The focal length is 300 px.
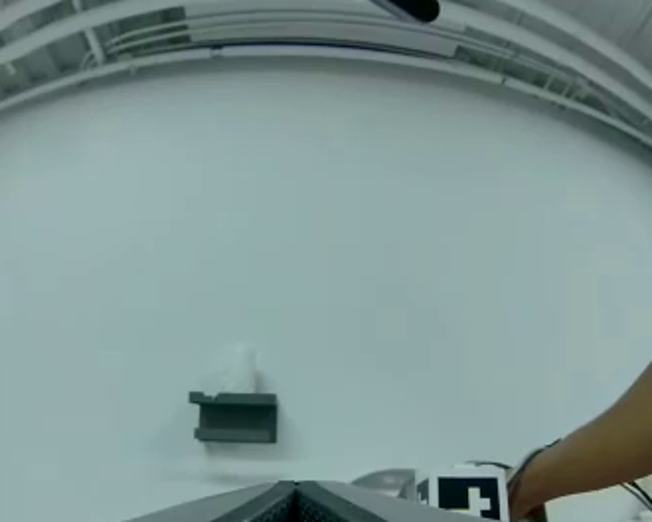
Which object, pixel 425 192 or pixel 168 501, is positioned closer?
pixel 168 501

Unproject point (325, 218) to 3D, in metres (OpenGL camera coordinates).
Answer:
(-0.002, 0.114, -0.810)

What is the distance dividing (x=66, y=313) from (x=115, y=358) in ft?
0.673

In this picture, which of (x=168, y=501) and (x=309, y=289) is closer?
(x=168, y=501)

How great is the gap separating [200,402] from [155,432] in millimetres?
154

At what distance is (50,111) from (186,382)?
1480 millimetres

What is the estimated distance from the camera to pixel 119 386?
0.508m

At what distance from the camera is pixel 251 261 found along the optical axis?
712mm

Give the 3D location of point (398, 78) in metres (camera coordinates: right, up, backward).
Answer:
(0.336, 0.845, -1.327)

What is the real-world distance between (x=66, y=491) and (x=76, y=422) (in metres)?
0.159

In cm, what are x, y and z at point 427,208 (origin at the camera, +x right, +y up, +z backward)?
(29.7, 15.9, -88.5)

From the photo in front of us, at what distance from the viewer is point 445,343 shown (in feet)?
2.181

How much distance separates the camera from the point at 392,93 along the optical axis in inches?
48.39

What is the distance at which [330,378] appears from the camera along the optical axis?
586 mm

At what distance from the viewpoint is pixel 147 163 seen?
0.866 meters

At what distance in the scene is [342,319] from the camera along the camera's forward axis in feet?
2.170

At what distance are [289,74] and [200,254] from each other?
3.136 feet

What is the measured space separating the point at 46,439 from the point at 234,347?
0.508 metres

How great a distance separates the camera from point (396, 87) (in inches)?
49.83

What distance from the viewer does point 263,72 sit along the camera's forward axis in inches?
48.16

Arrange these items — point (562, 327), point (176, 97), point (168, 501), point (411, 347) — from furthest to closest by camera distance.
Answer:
point (176, 97), point (562, 327), point (411, 347), point (168, 501)

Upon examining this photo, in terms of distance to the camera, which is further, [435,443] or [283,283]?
[283,283]

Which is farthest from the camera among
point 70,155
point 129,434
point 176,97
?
point 176,97
